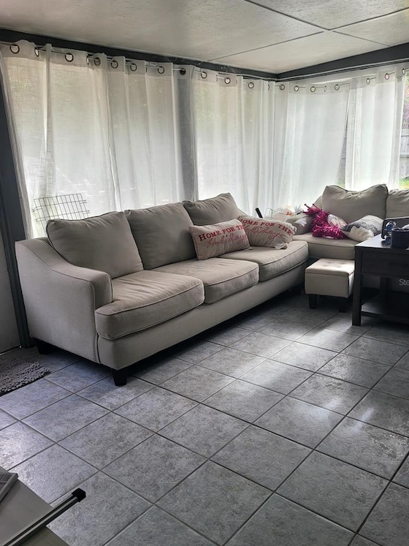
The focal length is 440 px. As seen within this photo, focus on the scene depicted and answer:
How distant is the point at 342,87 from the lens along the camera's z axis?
4.74 meters

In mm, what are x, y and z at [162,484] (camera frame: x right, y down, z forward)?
(-173, 868, 1805)

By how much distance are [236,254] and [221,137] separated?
1447mm

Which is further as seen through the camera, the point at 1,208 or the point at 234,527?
the point at 1,208

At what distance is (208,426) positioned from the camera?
2.18 m

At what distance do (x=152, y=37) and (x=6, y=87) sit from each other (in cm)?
113

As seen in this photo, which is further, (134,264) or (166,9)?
(134,264)

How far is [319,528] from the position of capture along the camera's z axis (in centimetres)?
155

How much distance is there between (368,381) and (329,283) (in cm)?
122

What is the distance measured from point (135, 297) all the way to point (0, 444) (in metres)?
1.06

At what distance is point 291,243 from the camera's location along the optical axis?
4116 mm

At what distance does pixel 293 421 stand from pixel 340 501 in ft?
1.77

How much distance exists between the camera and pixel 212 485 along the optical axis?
1.79m

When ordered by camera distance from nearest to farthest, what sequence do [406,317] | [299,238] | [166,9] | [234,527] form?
1. [234,527]
2. [166,9]
3. [406,317]
4. [299,238]

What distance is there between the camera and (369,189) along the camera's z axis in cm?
439

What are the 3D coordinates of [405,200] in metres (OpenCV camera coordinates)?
(1.86, -0.67, 4.13)

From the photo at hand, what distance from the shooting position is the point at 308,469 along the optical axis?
1.85 m

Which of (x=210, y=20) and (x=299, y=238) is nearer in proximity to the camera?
(x=210, y=20)

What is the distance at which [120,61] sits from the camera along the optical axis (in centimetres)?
356

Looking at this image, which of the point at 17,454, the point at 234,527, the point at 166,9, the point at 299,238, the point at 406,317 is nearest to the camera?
the point at 234,527

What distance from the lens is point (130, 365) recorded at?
8.75 feet

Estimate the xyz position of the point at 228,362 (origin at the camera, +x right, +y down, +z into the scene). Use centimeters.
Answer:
(15, 58, 287)

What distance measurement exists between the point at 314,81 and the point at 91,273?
361 centimetres
